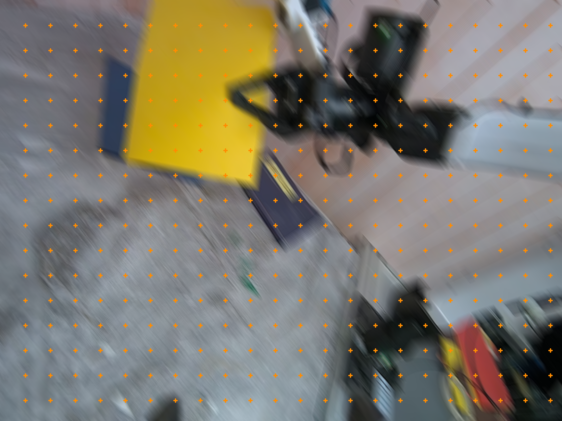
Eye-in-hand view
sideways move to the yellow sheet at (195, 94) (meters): 0.076 left
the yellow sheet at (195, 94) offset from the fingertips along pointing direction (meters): 0.280
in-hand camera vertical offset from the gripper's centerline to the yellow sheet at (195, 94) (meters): 0.092 up
